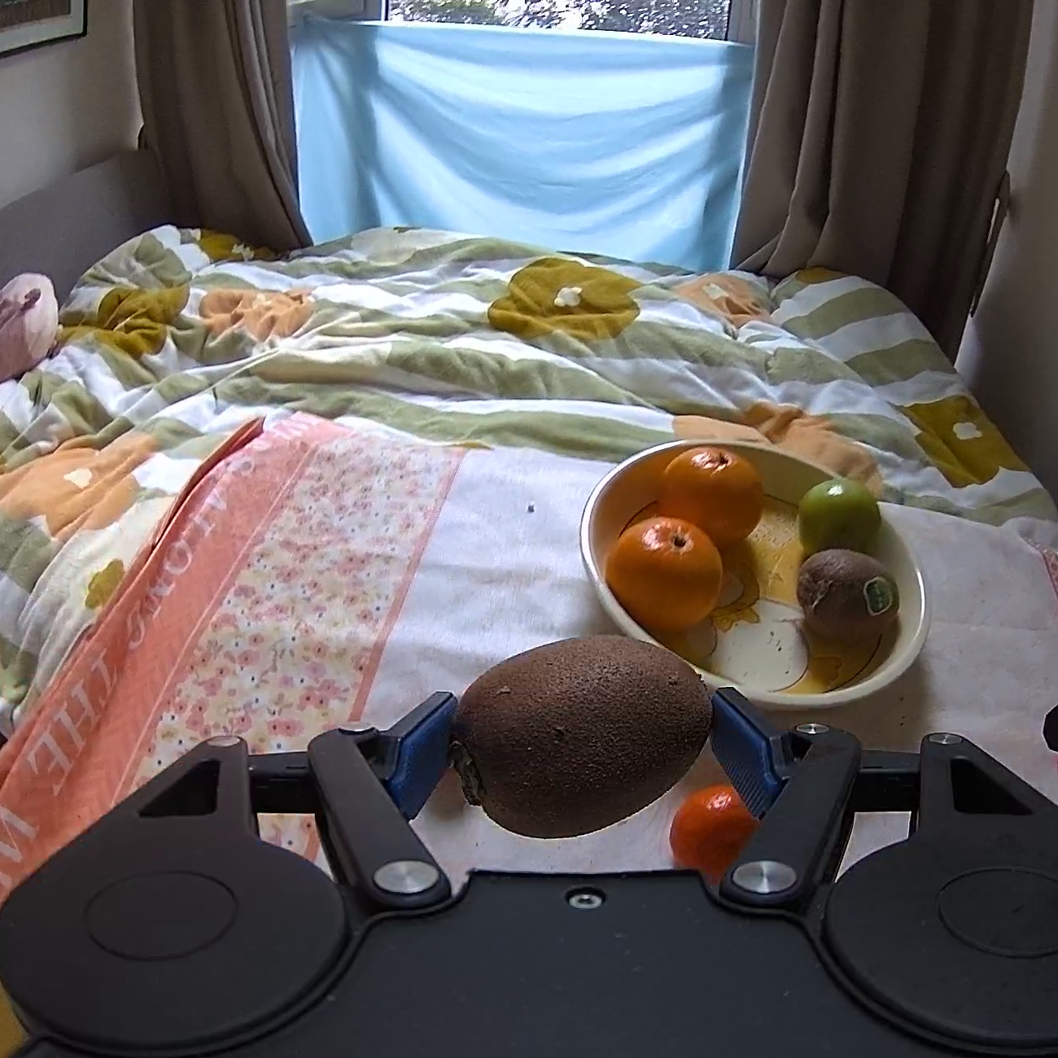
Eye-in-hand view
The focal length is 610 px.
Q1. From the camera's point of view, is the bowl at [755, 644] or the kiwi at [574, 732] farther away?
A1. The bowl

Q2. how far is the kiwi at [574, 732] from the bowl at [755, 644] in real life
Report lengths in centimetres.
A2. Approx. 20.6 centimetres

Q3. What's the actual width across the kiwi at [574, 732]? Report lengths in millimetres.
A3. Approx. 58 millimetres

